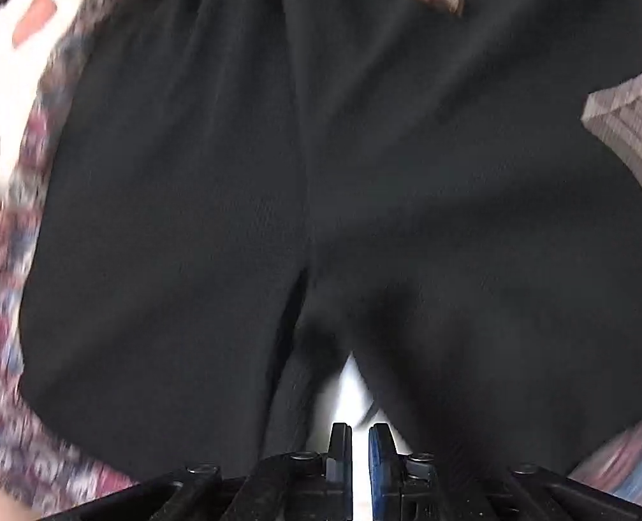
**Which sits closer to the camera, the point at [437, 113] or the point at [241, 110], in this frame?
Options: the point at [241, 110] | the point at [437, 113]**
the point at [437, 113]

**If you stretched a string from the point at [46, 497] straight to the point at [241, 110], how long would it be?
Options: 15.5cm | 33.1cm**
33.1cm

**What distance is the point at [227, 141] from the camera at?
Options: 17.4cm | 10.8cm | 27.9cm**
27.9cm

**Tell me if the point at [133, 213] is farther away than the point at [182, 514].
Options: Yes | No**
Yes

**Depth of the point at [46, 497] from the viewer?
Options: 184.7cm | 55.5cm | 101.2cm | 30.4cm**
30.4cm

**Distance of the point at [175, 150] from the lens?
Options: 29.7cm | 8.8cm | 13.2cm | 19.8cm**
29.7cm

